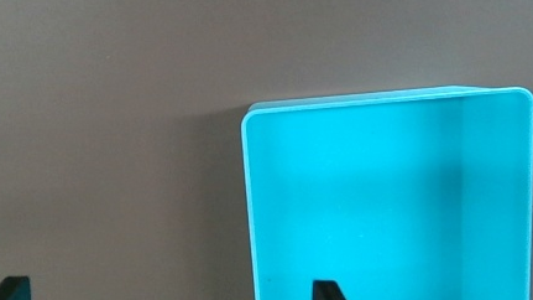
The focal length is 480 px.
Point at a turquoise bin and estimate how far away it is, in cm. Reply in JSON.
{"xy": [392, 195], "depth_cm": 50.4}
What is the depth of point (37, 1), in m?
0.484
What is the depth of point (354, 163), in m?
0.500
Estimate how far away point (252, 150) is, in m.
0.503
